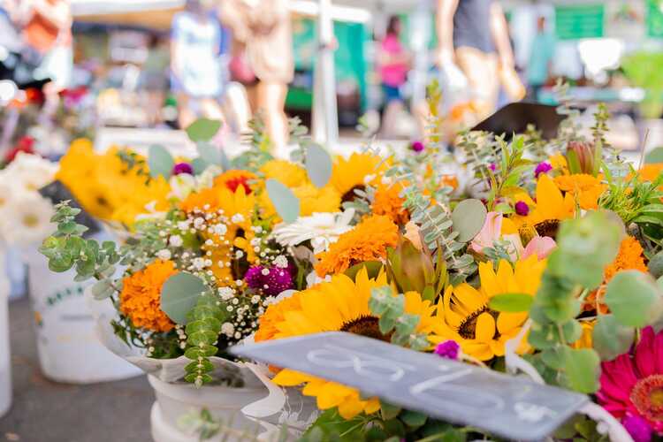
range the white bucket at (x=70, y=328) to the yellow sunflower at (x=336, y=316) = 1238 millimetres
the yellow sunflower at (x=336, y=316) camera depth = 936 millimetres
distance from pixel (x=651, y=378) to pixel (x=318, y=225) = 378 millimetres
the white bucket at (x=70, y=328) z-depth = 2055 millimetres
pixel (x=318, y=225) vs pixel (x=651, y=378) nearer camera = Pixel (x=651, y=378)
larger camera distance pixel (x=659, y=340) or pixel (x=19, y=6) = Pixel (x=19, y=6)
